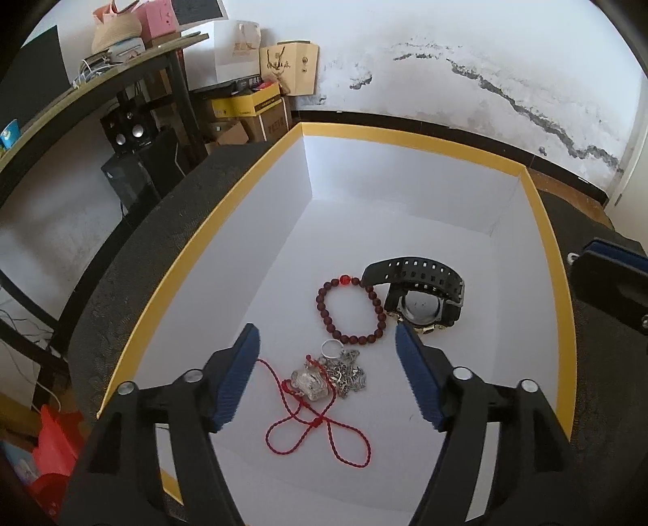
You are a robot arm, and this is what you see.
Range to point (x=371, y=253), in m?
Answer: approx. 0.250 metres
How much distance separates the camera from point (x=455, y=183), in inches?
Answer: approx. 8.6 inches
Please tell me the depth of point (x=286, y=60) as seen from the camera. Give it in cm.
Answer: approx. 100.8 centimetres
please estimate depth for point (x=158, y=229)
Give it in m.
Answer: approx. 0.311 metres
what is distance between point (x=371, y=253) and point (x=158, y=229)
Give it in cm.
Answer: approx. 30.7 centimetres
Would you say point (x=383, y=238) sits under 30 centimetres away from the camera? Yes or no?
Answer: yes
